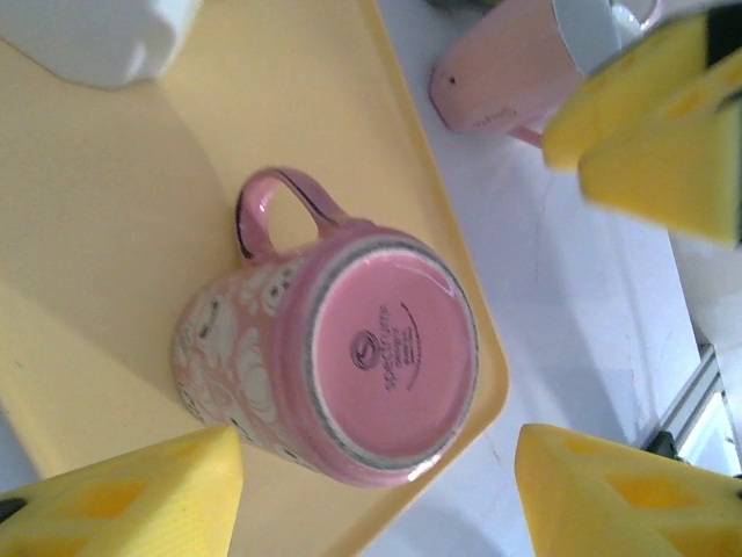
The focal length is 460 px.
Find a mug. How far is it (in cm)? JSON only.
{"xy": [333, 348], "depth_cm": 13.3}
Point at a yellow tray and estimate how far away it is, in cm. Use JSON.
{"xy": [119, 180], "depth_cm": 20.9}
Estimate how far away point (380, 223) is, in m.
0.30
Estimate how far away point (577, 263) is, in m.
0.45
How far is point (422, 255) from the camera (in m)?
0.16
